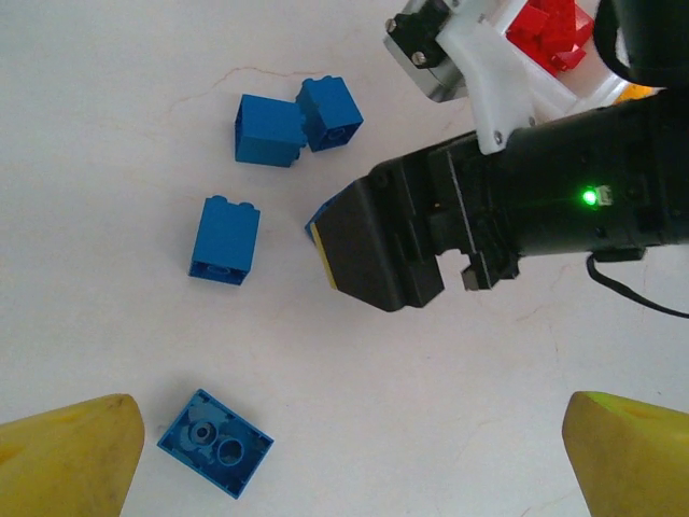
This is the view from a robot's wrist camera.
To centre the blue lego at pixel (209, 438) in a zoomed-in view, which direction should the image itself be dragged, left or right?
Right.
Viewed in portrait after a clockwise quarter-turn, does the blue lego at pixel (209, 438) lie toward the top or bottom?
Top.
